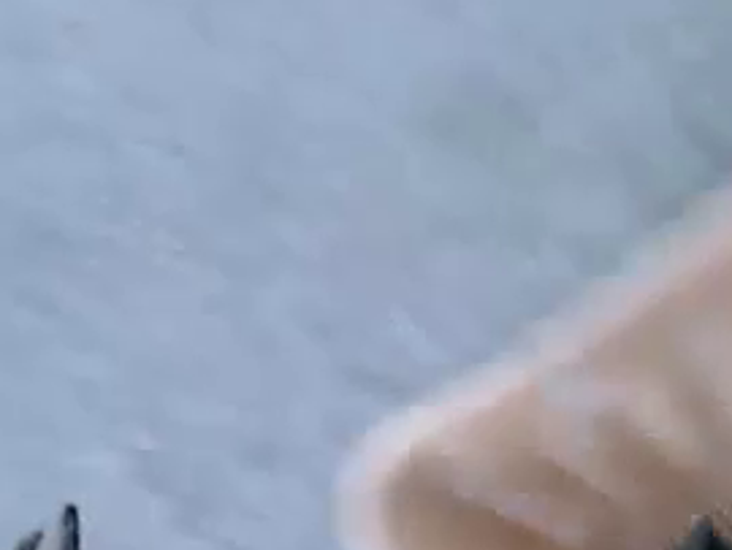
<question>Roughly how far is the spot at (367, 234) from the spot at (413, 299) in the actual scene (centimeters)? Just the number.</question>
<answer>2.9</answer>
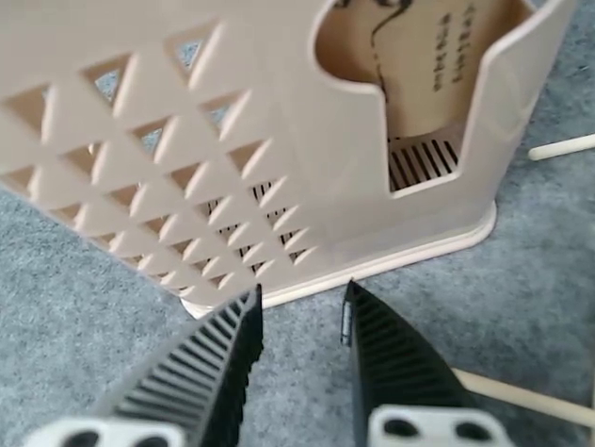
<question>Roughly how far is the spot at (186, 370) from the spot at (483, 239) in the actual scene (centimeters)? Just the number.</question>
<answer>13.7</answer>
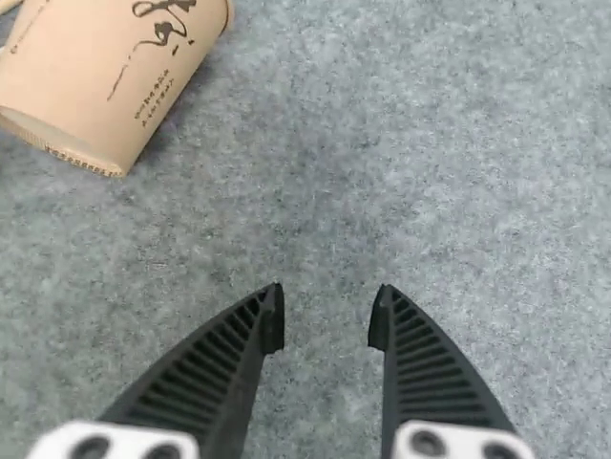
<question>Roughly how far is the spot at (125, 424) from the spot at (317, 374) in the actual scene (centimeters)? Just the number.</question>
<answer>10.2</answer>
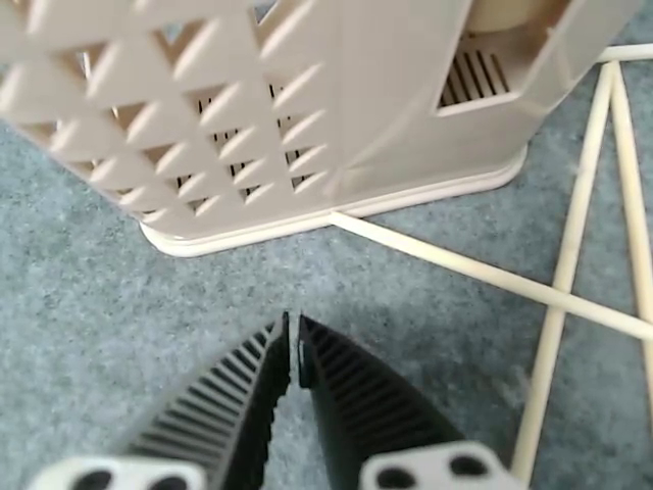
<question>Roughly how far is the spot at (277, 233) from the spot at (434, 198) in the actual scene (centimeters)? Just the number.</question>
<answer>5.9</answer>
